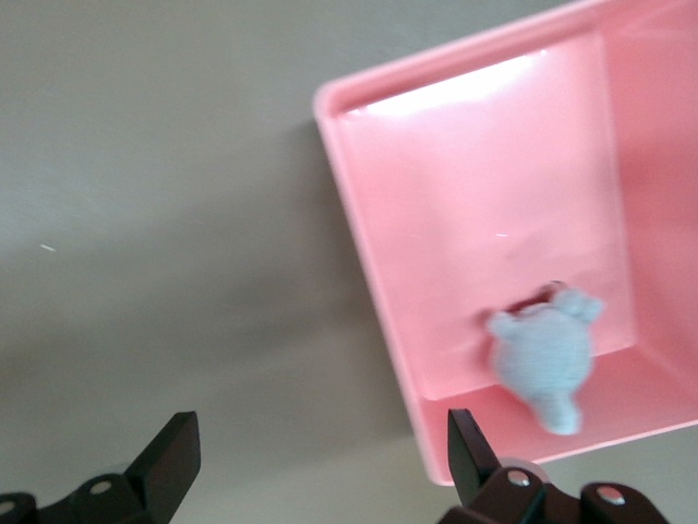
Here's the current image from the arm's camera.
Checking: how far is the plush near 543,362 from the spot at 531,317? 3.9 centimetres
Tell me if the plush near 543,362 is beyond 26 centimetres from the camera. yes
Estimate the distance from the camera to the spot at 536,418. 37.9 centimetres
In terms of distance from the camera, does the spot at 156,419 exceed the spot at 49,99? yes
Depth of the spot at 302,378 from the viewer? 42.5 centimetres
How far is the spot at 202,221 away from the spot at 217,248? 2.8 centimetres
